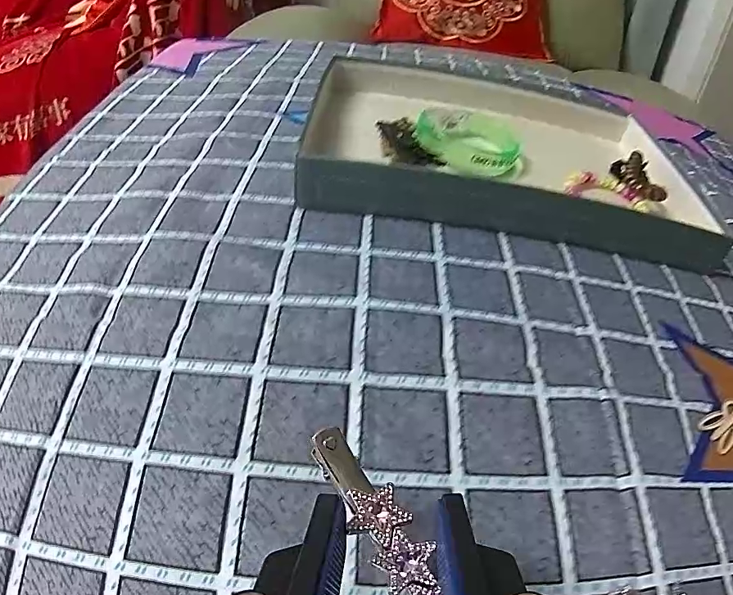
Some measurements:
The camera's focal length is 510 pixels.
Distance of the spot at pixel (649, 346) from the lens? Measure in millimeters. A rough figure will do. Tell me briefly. 239 mm from the camera.
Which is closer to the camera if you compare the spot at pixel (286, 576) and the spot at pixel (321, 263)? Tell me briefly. The spot at pixel (286, 576), it seems.
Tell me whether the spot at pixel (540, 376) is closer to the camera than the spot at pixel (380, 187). Yes.
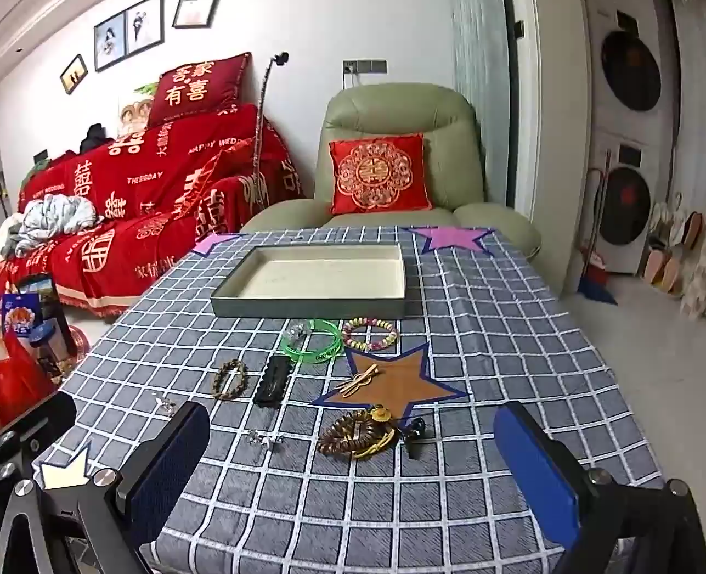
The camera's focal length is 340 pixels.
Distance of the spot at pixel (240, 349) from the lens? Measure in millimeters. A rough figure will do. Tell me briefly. 419 mm from the camera.
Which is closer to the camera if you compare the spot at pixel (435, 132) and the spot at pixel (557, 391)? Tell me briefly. The spot at pixel (557, 391), it seems.
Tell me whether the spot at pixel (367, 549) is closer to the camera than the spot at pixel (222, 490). Yes.
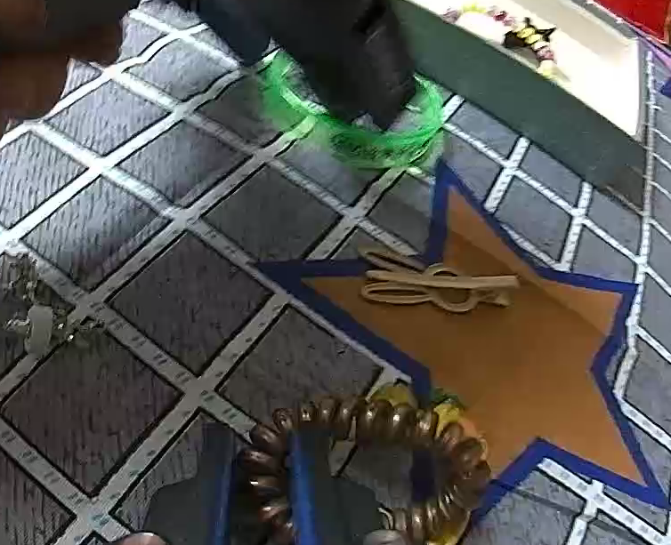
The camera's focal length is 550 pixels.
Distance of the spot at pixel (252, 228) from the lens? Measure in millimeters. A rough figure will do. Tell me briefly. 177 mm from the camera.
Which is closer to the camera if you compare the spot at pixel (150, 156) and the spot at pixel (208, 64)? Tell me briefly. The spot at pixel (150, 156), it seems.
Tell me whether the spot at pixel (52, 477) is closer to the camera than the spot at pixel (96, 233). Yes.
